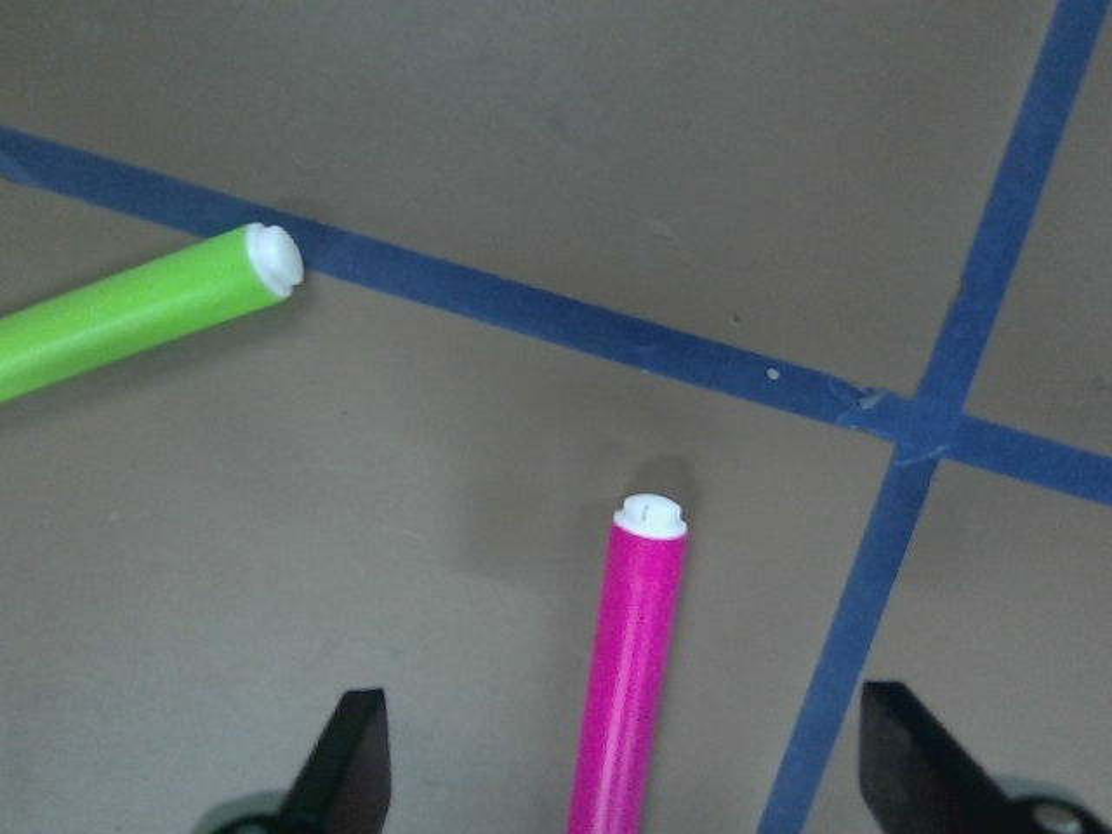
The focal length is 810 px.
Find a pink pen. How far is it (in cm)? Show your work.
Pixel: (643, 581)
Opposite edges: (593, 661), (664, 672)
Span in the image = sqrt((664 - 593)^2 + (672 - 661)^2) = 72 px
True span: about 1.5 cm
Depth = focal length * true span / span in the image = 810 * 1.5 / 72 = 16.9 cm
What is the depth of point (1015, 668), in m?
0.174
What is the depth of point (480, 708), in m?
0.179
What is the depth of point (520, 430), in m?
0.170
